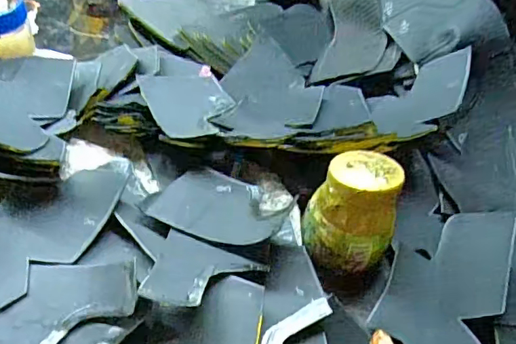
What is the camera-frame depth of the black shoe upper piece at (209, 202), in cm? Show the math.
Edge pixels: (163, 189), (279, 229)
Physical size across the line of sight ~ 10.2 cm
Size in pixels = sqrt((279 - 163)**2 + (229 - 189)**2) = 123 px
Focal length ~ 490 px
Distance = focal length * physical size / size in pixels = 490 * 10.2 / 123 = 40.6 cm
